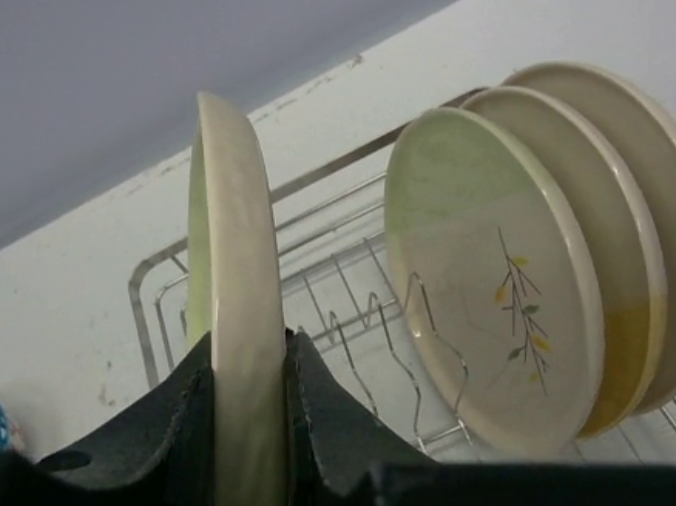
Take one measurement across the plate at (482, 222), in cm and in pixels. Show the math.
Actual span ≈ 19.4 cm
Edge pixels: (432, 111), (558, 448)
Apparent span = √((558 - 432)² + (448 - 111)²) = 360 px
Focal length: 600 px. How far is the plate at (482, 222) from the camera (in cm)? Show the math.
Distance = focal length · actual span / apparent span = 600 · 19.4 / 360 = 32.3 cm
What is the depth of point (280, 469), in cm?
11.1
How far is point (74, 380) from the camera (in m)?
0.572
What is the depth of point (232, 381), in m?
0.111
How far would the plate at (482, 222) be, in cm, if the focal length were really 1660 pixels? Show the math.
Distance = focal length · actual span / apparent span = 1660 · 19.4 / 360 = 89.5 cm
